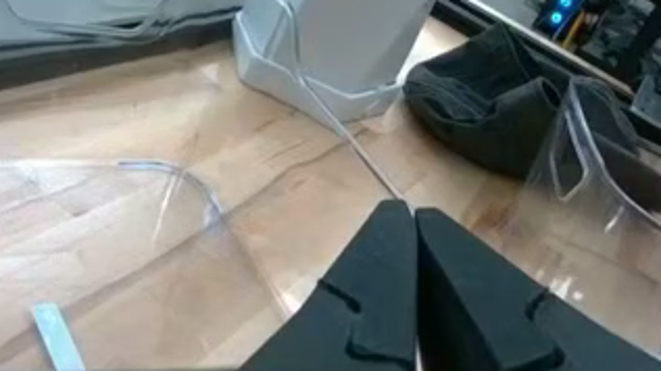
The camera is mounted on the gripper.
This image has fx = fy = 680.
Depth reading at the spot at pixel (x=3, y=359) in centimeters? 24.0 centimeters
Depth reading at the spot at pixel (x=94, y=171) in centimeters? 33.8 centimeters
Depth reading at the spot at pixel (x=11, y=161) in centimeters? 31.7 centimeters
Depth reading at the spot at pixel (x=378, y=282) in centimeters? 7.8 centimeters
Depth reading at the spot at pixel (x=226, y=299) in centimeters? 30.9 centimeters
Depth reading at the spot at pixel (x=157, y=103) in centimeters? 40.6 centimeters
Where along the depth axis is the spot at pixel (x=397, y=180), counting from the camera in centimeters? 45.1 centimeters
